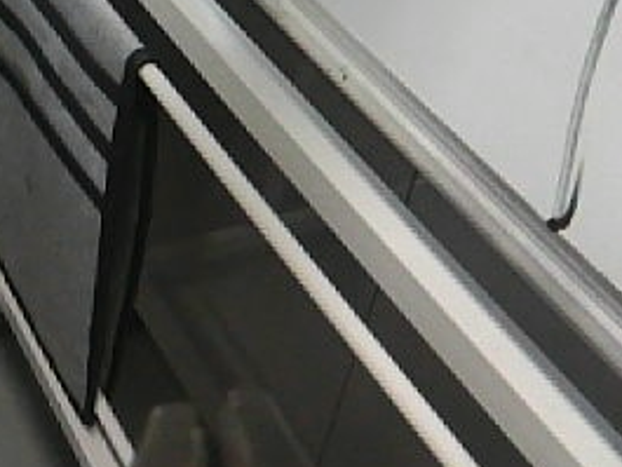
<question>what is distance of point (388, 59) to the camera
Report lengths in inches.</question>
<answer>Around 16 in.</answer>
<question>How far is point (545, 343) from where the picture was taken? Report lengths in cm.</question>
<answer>It's about 36 cm away.</answer>
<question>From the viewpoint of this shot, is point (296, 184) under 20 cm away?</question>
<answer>no</answer>
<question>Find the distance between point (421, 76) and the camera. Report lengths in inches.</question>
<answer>It's about 15 in away.</answer>
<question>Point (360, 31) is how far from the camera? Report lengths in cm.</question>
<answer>Looks like 41 cm.</answer>
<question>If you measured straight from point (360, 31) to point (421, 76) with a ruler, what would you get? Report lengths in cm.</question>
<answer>4 cm or so.</answer>
